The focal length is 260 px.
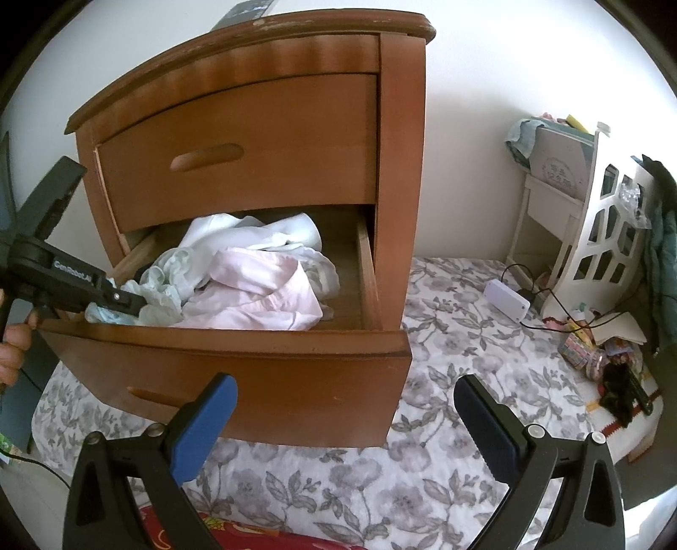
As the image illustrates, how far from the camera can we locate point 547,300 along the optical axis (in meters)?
0.48

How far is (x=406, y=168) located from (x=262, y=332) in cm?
21.5

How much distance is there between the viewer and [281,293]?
214 millimetres

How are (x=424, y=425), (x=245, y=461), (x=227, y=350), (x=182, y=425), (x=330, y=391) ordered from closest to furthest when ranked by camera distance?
(x=182, y=425) → (x=227, y=350) → (x=330, y=391) → (x=245, y=461) → (x=424, y=425)

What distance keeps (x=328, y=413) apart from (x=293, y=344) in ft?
0.23

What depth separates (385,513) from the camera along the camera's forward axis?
0.798 ft

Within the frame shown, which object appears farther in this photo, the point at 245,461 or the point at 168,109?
the point at 245,461

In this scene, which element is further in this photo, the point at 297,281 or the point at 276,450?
the point at 276,450

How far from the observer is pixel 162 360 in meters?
0.14

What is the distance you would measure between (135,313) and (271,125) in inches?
8.96

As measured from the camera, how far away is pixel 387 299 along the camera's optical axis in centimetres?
34.9

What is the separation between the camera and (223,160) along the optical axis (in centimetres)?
23.9

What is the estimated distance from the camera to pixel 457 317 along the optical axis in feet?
1.69

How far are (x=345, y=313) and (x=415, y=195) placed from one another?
15.1 cm

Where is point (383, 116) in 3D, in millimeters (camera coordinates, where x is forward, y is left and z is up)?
(206, -40, 176)

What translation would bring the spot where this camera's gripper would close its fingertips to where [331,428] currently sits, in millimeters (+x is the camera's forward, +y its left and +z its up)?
(54, 10, -64)

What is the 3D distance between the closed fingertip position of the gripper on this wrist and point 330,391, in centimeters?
2.9

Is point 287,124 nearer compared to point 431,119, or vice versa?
point 287,124

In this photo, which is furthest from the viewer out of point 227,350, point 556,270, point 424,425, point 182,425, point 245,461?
point 556,270

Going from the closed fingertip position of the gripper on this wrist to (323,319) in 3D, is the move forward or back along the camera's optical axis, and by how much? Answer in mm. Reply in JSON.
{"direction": "forward", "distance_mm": 146}

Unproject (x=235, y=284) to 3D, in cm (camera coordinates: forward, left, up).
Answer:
(21.0, 9.2, 1.2)

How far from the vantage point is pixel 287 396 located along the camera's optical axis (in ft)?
0.51

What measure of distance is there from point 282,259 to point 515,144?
60.6 cm

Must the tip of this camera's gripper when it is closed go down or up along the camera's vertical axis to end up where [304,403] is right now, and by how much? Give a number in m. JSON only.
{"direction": "down", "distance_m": 0.032}

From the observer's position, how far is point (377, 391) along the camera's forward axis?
14.9 centimetres

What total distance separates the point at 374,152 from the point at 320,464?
38.9 cm

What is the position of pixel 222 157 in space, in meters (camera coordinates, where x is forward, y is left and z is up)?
(0.237, 0.134, 0.157)
